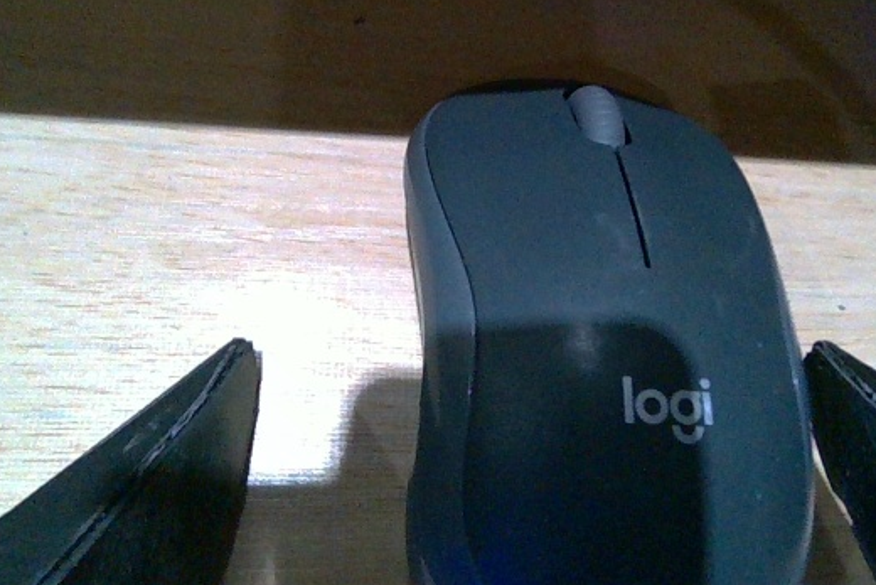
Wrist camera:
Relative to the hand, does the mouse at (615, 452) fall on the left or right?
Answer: Right.
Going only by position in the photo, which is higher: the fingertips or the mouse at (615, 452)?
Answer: The fingertips.
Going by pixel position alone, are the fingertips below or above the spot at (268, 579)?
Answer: Above.
